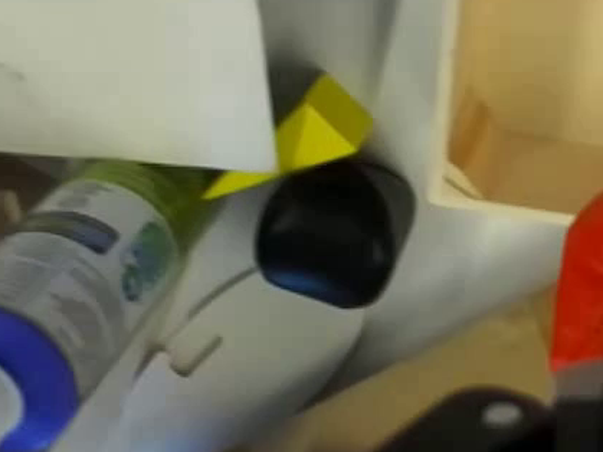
Q1. So which is further, the surface at (233, 118) or the surface at (58, 359)?
A1. The surface at (233, 118)

Q2. hey which is further back, the surface at (78, 258) or the surface at (210, 446)
A2. The surface at (210, 446)

Q3. please estimate depth for the surface at (22, 95)
Measure in inches.
A3. ~15.0 inches

Q4. What's the depth to the surface at (409, 143)? Measure in inches.
A4. ~15.8 inches

